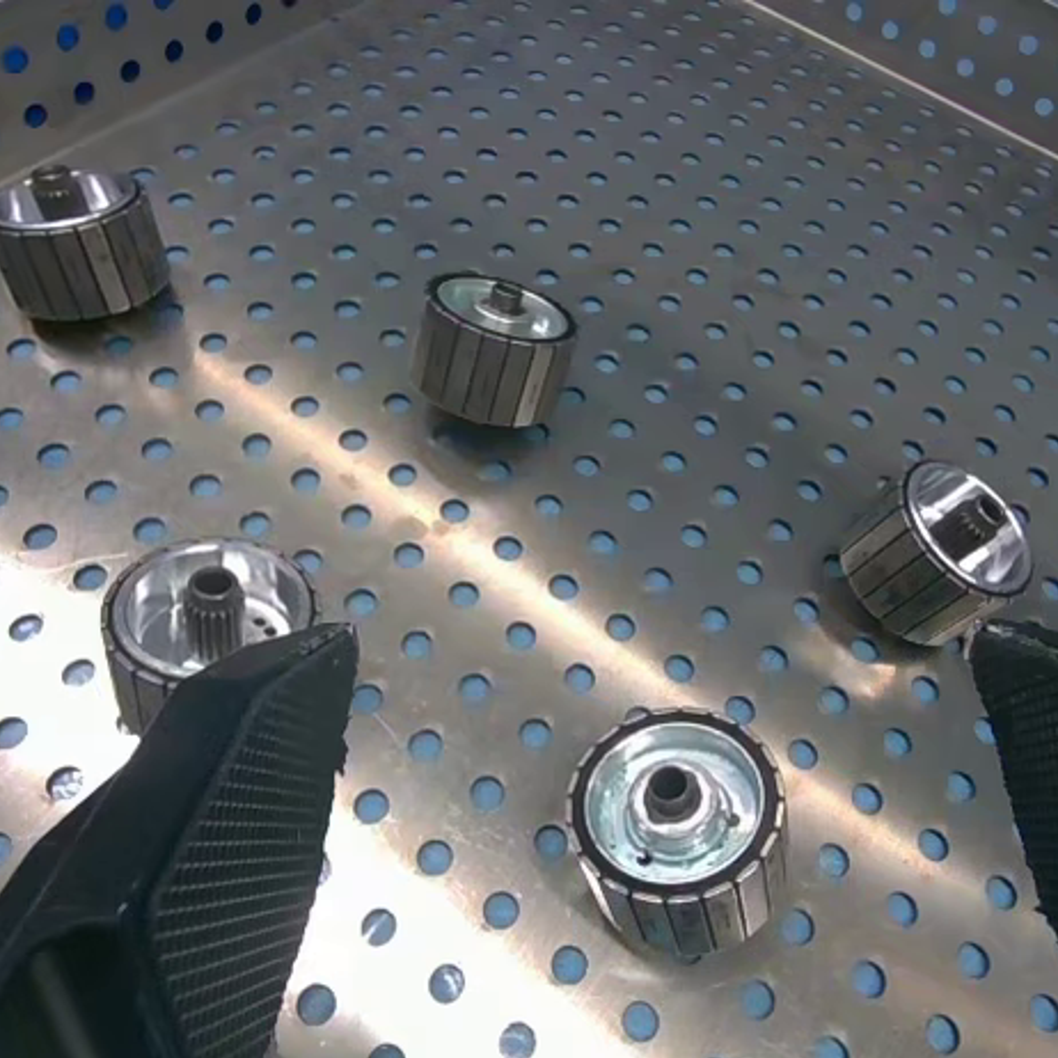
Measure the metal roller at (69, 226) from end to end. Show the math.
Physical span ≈ 3.7 cm
Opposite edges: (41, 167), (112, 313)
Apparent span = sqrt((112 - 41)^2 + (313 - 167)^2) = 162 px
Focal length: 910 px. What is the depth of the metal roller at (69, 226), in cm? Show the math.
Depth = focal length * physical span / apparent span = 910 * 3.7 / 162 = 20.8 cm
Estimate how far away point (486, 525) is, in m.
0.218
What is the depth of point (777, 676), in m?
0.209
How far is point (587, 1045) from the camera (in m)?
0.160
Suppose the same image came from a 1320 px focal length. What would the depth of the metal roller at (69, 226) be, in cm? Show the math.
Depth = focal length * physical span / apparent span = 1320 * 3.7 / 162 = 30.1 cm
